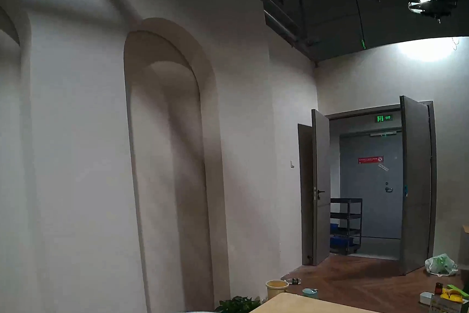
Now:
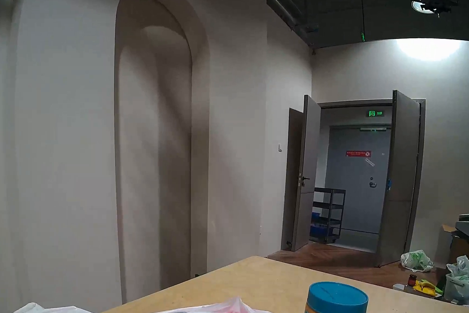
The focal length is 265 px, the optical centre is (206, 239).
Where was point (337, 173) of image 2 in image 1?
[351, 180]
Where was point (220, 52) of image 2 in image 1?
[226, 80]
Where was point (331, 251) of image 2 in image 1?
[353, 262]
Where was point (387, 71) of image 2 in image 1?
[391, 76]
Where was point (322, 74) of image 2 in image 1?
[327, 86]
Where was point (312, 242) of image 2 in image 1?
[333, 254]
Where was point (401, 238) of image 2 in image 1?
[423, 242]
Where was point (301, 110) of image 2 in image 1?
[309, 124]
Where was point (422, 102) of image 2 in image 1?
[430, 104]
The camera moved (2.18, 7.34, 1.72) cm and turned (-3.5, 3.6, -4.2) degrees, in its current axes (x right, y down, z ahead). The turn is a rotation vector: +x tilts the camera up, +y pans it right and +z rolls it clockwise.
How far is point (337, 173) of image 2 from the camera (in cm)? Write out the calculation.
Match in image 1: (351, 180)
Lens distortion: too large to triangulate
Estimated depth ≈ 566.9 cm
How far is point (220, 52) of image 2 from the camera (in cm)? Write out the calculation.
Match in image 1: (226, 80)
Lens distortion: too large to triangulate
Estimated depth ≈ 191.0 cm
